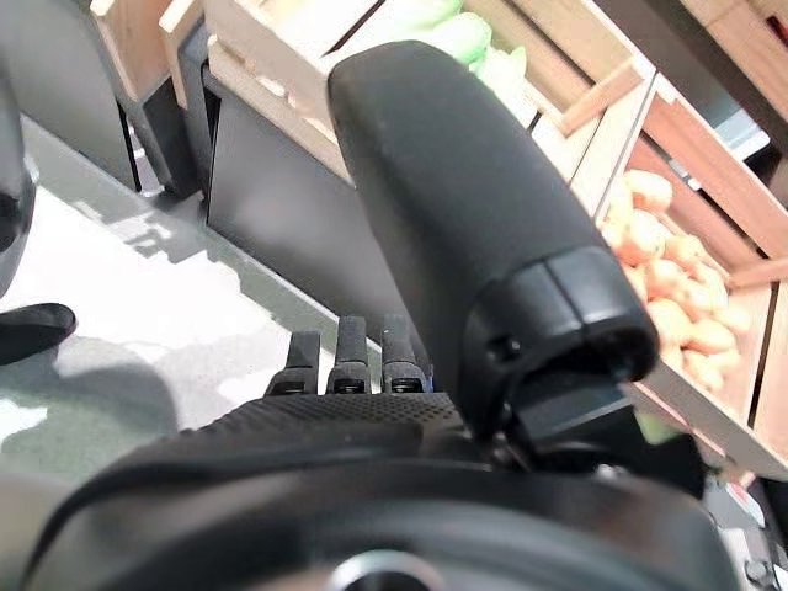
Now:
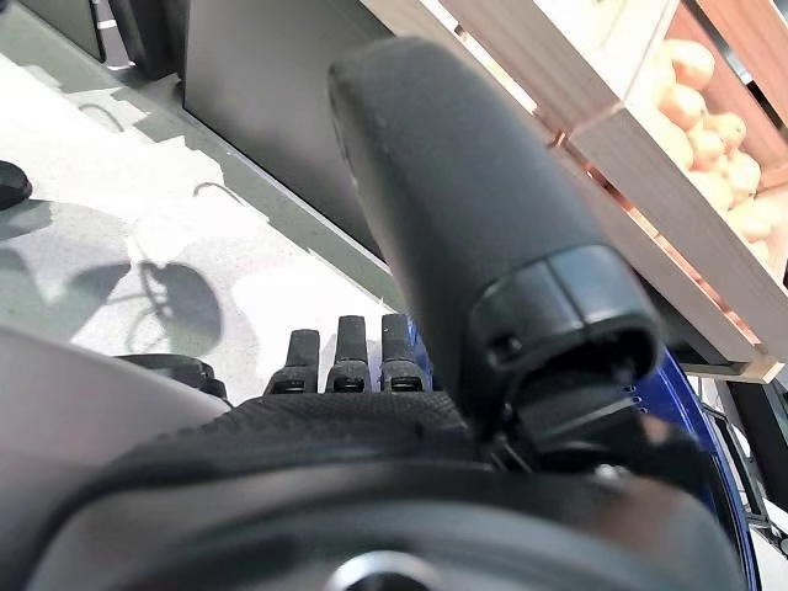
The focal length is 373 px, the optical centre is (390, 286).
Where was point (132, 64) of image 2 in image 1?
[162, 188]
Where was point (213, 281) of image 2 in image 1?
[228, 388]
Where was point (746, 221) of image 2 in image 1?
[706, 336]
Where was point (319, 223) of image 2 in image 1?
[324, 317]
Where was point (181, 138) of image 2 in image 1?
[204, 252]
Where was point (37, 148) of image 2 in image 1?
[82, 280]
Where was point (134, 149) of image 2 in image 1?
[164, 270]
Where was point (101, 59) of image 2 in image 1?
[136, 187]
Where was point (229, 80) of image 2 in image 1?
[245, 210]
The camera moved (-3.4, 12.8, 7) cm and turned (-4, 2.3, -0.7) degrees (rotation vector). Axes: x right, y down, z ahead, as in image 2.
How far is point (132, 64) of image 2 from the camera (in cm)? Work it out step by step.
Same point in image 1: (162, 188)
Lens distortion: small
With the camera's turn undone = (162, 188) rotated by (4, -2.3, 0.7) degrees = (137, 154)
Parallax in y = 154 - 64 = 90 px
Pixels from centre = 154 - 286 = -132 px
Depth = (focal length * move down - pixels from centre * move ahead) / parallax = (373 * 12.8 - (-132) * 7) / 90 = (4774.4 - (-924)) / 90 = 5698.4 / 90 = 63.3 cm
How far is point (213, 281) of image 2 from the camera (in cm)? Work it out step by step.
Same point in image 1: (228, 388)
Lens distortion: small
With the camera's turn undone = (228, 388) rotated by (4, -2.3, 0.7) degrees = (212, 360)
Parallax in y = 360 - 281 = 79 px
Pixels from centre = 360 - 286 = 74 px
Depth = (focal length * move down - pixels from centre * move ahead) / parallax = (373 * 12.8 - 74 * 7) / 79 = (4774.4 - 518) / 79 = 4256.4 / 79 = 53.9 cm
